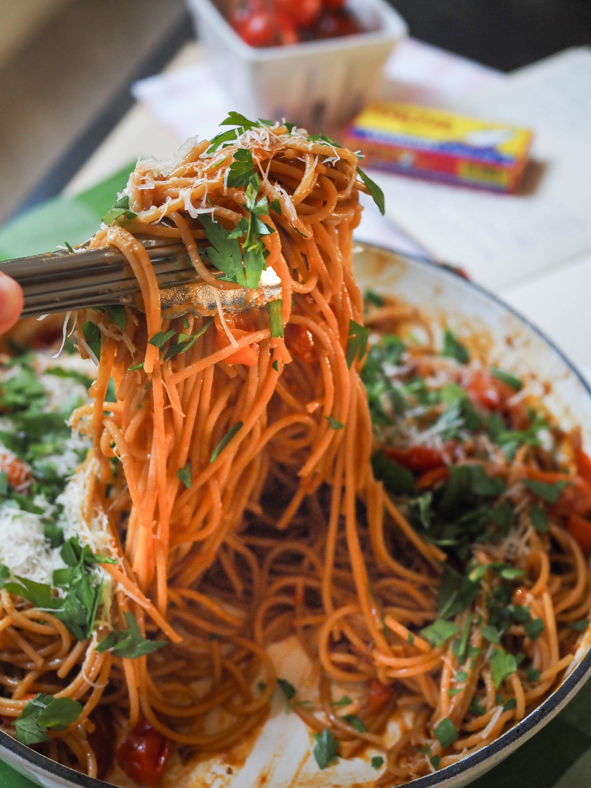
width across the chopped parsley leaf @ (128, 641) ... 1.8 cm
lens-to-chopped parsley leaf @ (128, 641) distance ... 43.1 cm
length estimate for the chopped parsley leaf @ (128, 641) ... 2.5 cm
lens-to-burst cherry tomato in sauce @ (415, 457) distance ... 51.3 cm
